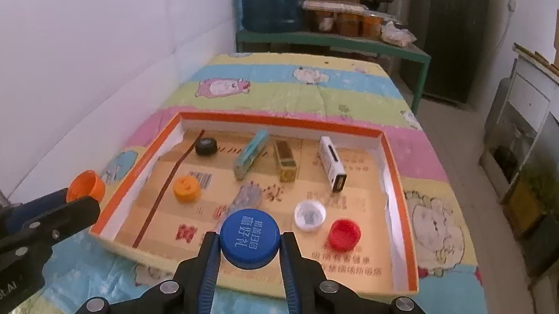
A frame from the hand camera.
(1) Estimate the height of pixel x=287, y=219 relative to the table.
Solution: It's 0.0 cm up.
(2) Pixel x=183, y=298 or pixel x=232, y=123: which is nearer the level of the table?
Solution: It's pixel x=232, y=123.
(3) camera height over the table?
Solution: The camera is at 20.6 cm.
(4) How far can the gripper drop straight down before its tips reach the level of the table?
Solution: The tips are 9.1 cm up.
